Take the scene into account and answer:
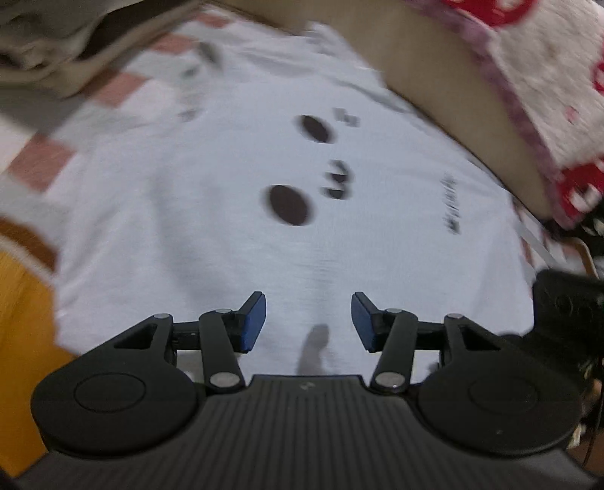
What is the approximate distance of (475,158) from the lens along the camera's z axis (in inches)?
23.25

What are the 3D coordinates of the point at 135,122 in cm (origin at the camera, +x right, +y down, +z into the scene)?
(-16.4, -11.0, 22.1)

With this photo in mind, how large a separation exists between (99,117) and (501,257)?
0.63 metres

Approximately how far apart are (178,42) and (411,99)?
0.47 meters

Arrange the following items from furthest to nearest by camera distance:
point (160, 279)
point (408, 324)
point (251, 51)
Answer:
point (251, 51) → point (160, 279) → point (408, 324)

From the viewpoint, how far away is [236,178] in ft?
0.79

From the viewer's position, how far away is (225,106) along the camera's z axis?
0.910 ft

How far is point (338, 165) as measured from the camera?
0.31 m

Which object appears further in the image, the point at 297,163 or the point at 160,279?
the point at 297,163

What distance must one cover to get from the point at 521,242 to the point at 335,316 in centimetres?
57.5

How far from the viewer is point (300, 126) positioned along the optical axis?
0.31 m

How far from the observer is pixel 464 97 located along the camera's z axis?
483mm

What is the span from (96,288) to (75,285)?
1.7 cm

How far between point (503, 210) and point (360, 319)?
23.89 inches

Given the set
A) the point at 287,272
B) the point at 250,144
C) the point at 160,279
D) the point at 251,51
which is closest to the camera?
the point at 160,279

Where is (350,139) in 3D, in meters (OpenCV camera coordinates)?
(0.058, -0.125, 0.346)

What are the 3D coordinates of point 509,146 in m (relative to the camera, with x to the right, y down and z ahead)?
(0.508, -0.223, 0.541)

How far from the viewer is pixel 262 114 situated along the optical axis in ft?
0.97

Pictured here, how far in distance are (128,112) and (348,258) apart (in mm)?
262

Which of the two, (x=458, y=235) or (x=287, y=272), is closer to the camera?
(x=287, y=272)

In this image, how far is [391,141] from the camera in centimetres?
39.8

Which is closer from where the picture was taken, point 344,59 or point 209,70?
point 209,70

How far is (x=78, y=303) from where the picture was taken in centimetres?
13.8
